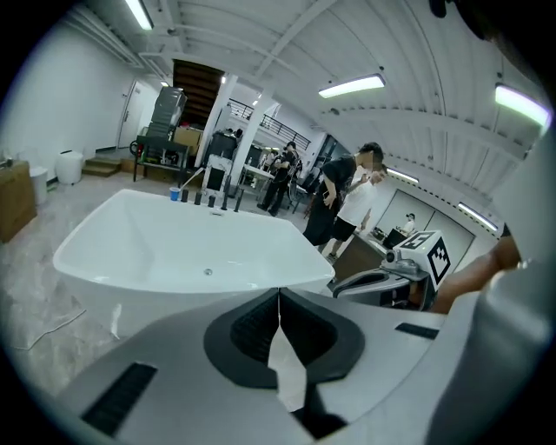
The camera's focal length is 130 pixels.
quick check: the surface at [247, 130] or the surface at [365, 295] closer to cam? The surface at [365, 295].
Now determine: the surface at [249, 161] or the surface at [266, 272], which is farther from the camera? The surface at [249, 161].
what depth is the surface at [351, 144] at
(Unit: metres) 3.51m.
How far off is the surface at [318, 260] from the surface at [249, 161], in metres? 2.77m.
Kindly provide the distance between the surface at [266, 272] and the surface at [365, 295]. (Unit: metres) 1.16m.
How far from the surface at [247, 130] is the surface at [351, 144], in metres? 3.28m.
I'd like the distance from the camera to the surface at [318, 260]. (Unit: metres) 0.89m.
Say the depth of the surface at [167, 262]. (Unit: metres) 0.81m.
